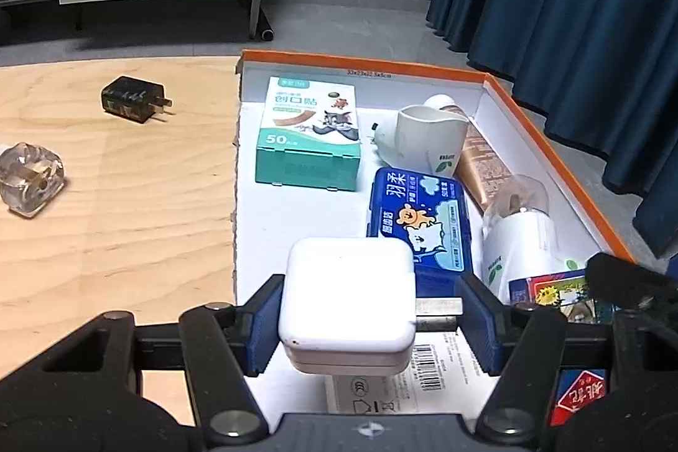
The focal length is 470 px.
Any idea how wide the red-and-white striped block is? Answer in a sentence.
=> I don't see the red-and-white striped block anywhere in the frame.
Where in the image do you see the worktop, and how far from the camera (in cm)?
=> (x=65, y=252), 23.4 cm
